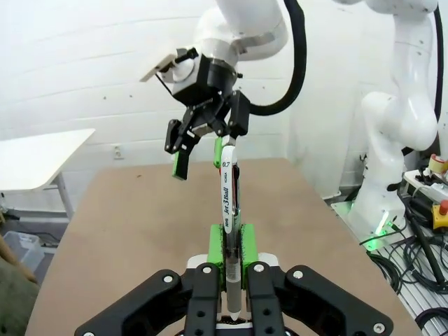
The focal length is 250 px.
[request] Does the pen seen at column 229, row 231 sit beyond the 65 millimetres mark from the camera? Yes or no?
[reply] yes
[request] More than 600 millimetres between the camera and the point at column 371, row 17? Yes or no?
[reply] yes
[request] How far does the camera sit from the point at column 17, row 229? No need to be exact. Spell it out.
[reply] one thousand six hundred seventy-seven millimetres
[request] The point at column 38, row 45 and the point at column 87, row 250: which one is nearer to the camera?
[reply] the point at column 87, row 250
[request] What's the distance from my viewpoint to the point at column 217, row 99? No need to be exact. Spell it out.
[reply] three hundred forty-eight millimetres
[request] Between the point at column 328, row 243 and the point at column 369, row 125, how much farther out is the latter? No need to be exact. Spell it out.
[reply] one hundred fifty-nine millimetres
